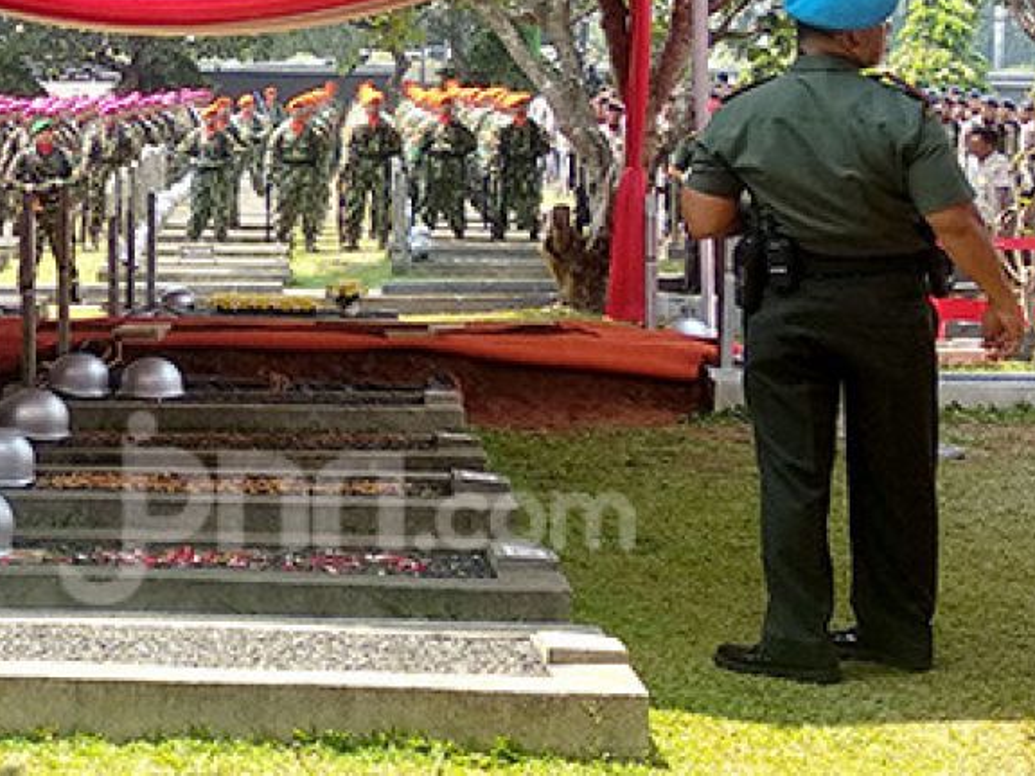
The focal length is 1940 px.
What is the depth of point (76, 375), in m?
6.941
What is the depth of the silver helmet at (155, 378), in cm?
693.0
